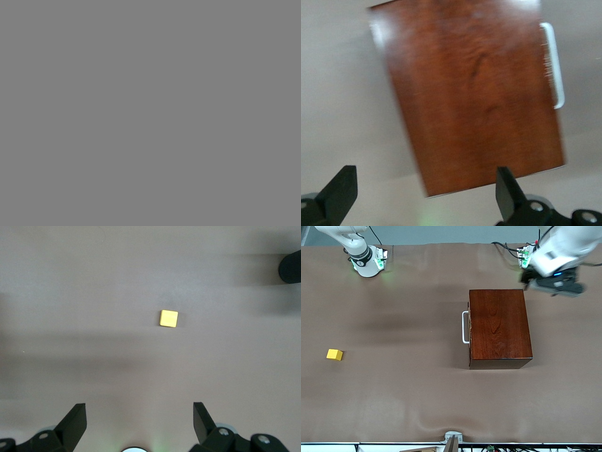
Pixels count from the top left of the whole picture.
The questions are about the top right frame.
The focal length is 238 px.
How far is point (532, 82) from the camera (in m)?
0.385
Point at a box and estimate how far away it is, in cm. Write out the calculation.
Pixel: (476, 81)
Endpoints: (398, 104), (550, 63)
Span in the image = sqrt((550 - 398)^2 + (104 - 63)^2) = 157 px
Actual span: about 25.6 cm
Distance from the camera = focal length * actual span / span in the image = 238 * 25.6 / 157 = 38.8 cm
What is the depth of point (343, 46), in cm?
58.7
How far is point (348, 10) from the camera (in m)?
0.570
